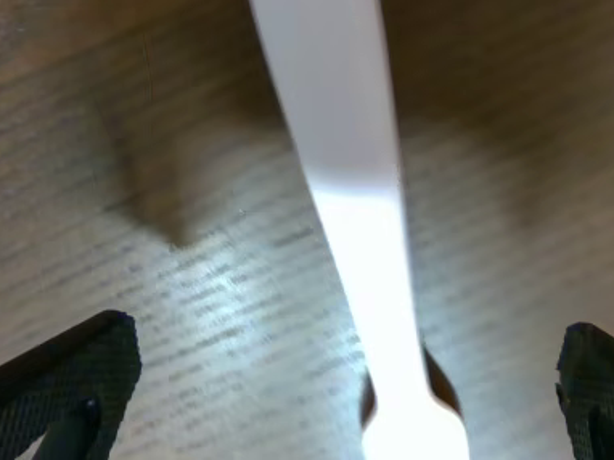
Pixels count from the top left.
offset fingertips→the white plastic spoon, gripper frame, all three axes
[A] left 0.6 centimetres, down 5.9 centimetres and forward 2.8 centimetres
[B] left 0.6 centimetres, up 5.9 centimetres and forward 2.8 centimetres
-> [B] left 0.6 centimetres, up 5.9 centimetres and forward 2.8 centimetres
